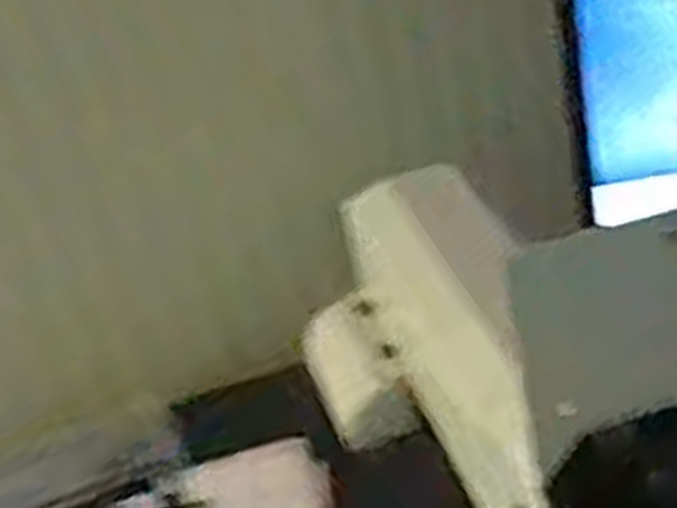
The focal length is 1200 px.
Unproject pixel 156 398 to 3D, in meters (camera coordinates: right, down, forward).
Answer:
(-0.174, 0.141, 1.243)

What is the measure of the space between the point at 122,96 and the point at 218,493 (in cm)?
44.1

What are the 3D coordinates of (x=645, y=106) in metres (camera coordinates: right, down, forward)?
(0.255, -0.123, 0.977)

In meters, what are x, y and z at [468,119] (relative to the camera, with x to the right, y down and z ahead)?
(0.136, -0.141, 1.252)

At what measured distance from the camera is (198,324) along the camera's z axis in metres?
1.268

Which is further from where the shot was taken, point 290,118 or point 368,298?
point 290,118

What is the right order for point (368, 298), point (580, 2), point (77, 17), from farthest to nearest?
point (77, 17) > point (368, 298) > point (580, 2)

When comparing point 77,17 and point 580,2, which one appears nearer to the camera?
point 580,2

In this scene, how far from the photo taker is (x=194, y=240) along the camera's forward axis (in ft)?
4.157

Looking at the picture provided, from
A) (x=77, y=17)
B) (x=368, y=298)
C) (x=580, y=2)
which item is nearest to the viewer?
(x=580, y=2)

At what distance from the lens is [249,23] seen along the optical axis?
123.1cm

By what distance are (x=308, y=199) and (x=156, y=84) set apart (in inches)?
7.49

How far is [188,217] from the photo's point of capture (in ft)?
4.144

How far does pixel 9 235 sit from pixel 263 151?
0.252m

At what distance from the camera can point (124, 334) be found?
4.115 ft

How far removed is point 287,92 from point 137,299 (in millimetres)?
256

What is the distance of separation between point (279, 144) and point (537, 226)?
28.6 cm

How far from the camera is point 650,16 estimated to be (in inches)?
36.72

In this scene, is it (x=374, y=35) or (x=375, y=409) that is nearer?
(x=375, y=409)

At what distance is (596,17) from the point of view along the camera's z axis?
93.7cm

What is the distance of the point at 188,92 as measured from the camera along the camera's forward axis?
1.244 m

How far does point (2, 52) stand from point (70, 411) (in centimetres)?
34.9

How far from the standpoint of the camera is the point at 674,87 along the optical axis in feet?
3.179
